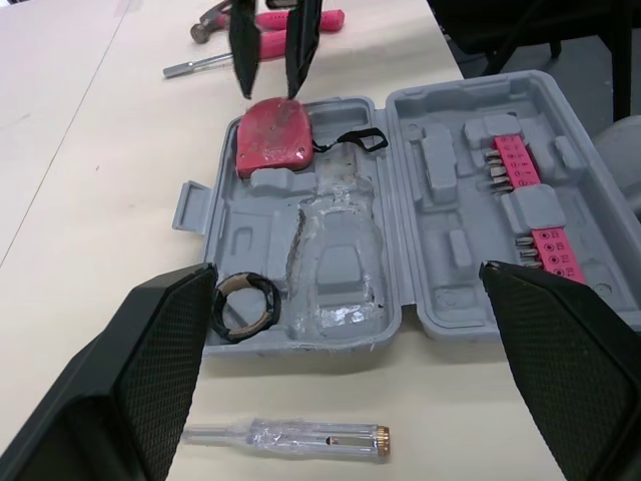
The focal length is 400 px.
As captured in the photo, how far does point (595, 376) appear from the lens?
63 millimetres

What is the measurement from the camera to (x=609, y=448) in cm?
6.2

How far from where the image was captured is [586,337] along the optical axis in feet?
0.212

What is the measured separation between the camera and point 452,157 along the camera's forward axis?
25.6cm

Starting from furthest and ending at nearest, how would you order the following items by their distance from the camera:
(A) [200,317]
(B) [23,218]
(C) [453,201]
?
(B) [23,218] > (C) [453,201] > (A) [200,317]

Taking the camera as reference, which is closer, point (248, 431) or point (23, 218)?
point (248, 431)

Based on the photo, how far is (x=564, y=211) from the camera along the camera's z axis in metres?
0.233

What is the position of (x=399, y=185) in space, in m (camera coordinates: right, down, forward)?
(0.051, -0.035, 0.255)

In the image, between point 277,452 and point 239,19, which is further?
point 239,19

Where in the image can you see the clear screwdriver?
[285, 439]

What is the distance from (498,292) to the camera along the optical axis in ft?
0.307

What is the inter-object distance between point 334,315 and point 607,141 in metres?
0.292

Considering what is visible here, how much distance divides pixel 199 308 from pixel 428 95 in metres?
0.265

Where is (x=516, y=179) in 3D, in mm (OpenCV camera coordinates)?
(119, -37, 237)

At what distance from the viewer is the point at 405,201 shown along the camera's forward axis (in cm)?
24.7

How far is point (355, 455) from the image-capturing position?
0.188 m

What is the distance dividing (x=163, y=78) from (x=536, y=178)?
1.286 feet

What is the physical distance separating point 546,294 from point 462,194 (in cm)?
18.8
